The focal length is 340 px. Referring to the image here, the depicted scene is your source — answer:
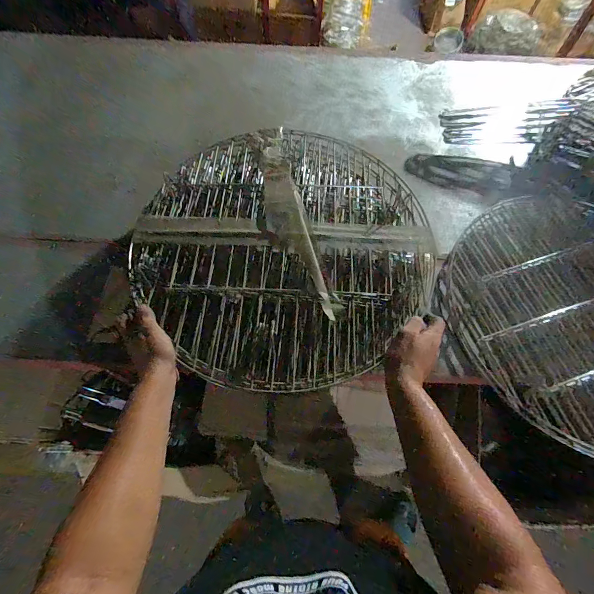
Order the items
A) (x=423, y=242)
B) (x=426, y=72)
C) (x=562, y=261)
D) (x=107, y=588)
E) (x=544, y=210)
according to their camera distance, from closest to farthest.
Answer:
(x=107, y=588)
(x=423, y=242)
(x=562, y=261)
(x=544, y=210)
(x=426, y=72)

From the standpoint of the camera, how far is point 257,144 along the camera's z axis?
0.696 m

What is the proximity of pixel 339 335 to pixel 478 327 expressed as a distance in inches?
11.73

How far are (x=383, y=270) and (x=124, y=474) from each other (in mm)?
465

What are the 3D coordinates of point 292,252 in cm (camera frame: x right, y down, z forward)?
(-0.8, -7.5, 57.6)

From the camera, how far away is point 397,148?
2.829ft

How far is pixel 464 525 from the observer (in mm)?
343

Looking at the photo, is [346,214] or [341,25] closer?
[346,214]

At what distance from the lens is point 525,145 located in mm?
892

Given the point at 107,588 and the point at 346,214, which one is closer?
the point at 107,588

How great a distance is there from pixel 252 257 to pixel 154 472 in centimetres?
33.9

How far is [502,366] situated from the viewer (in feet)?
1.995

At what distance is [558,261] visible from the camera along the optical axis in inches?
27.30

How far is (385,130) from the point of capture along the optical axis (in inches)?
35.01

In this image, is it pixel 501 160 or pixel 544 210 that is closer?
pixel 544 210

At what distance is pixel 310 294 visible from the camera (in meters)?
0.546

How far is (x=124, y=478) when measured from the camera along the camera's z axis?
1.260 ft

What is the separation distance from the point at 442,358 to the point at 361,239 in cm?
26.5

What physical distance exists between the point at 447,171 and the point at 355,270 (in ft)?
1.560

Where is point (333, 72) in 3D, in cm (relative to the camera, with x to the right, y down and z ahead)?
(11.0, -67.4, 102.9)

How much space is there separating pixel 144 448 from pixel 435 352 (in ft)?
1.332

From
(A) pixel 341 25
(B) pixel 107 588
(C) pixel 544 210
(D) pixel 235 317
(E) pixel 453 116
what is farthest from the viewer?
(A) pixel 341 25

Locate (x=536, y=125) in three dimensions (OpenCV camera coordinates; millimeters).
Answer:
(601, -429, 860)
